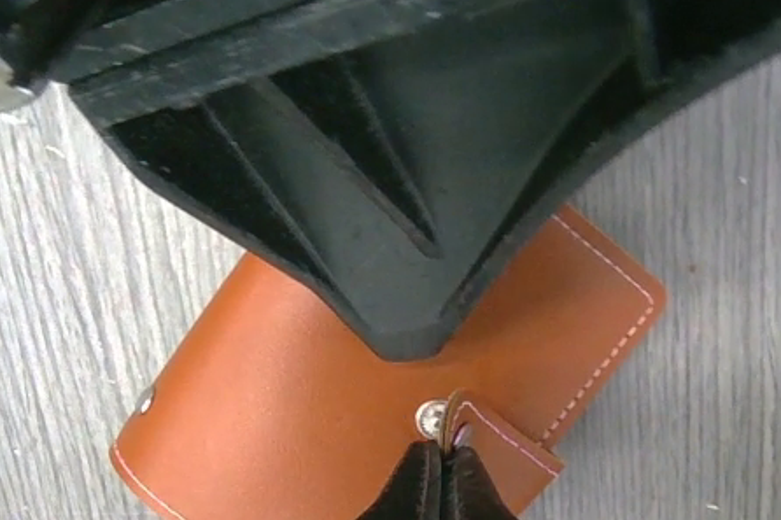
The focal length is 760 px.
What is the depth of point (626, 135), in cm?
8.5
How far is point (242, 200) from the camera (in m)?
0.11
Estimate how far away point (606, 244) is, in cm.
15.7
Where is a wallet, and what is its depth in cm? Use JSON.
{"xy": [279, 419], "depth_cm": 15.3}
